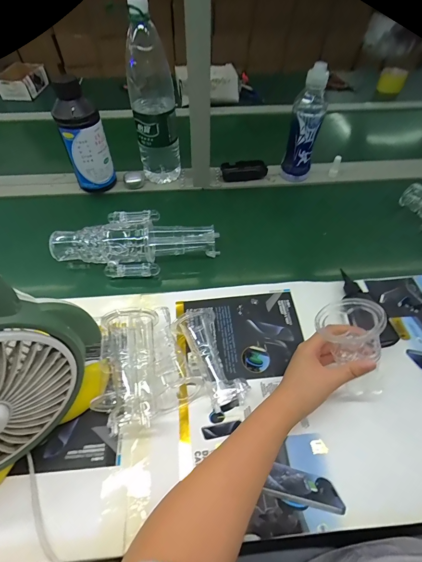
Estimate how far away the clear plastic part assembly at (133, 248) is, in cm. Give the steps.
Edges: (48, 244), (215, 244)
Actual size ~ 31.1 cm
Apparent size = 215 - 48 = 167 px
Focal length ~ 300 px
Depth = focal length * actual size / apparent size = 300 * 31.1 / 167 = 55.9 cm
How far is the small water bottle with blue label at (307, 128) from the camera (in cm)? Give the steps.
Edges: (322, 61), (292, 181)
Actual size ~ 27.7 cm
Apparent size = sqrt((322 - 292)**2 + (181 - 61)**2) = 124 px
Depth = focal length * actual size / apparent size = 300 * 27.7 / 124 = 67.0 cm
